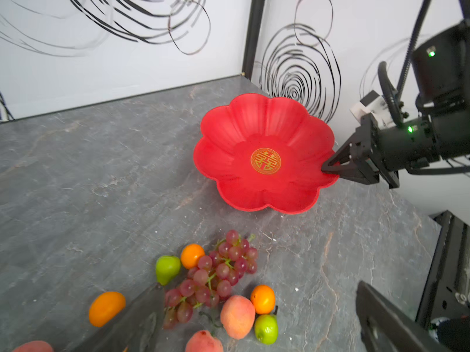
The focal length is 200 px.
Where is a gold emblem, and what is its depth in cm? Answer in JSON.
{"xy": [266, 160], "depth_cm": 38.7}
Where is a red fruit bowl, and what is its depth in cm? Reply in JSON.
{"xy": [254, 121], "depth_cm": 41.3}
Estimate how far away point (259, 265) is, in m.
0.308
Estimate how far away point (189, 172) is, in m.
0.389
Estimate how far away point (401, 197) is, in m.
0.483
